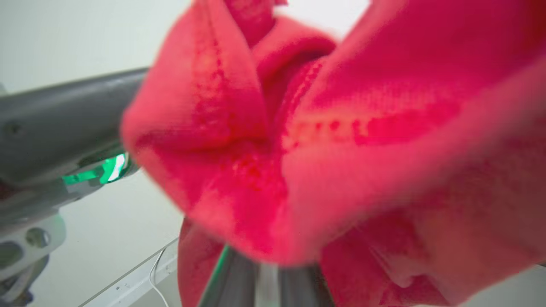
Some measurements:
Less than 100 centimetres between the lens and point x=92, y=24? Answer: yes
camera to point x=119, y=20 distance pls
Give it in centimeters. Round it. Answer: Along the camera's viewing axis, point x=119, y=20 is 50 centimetres out.
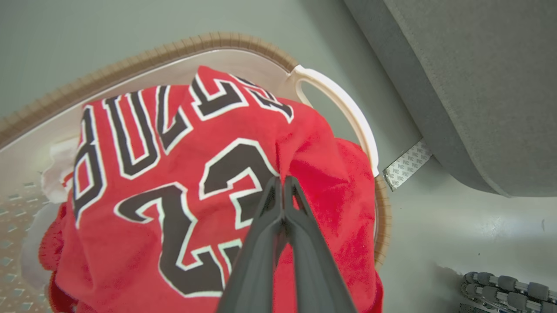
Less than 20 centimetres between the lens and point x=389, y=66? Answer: no
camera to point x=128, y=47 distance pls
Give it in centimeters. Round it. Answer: Along the camera's viewing axis, point x=128, y=47 is 28 centimetres out.
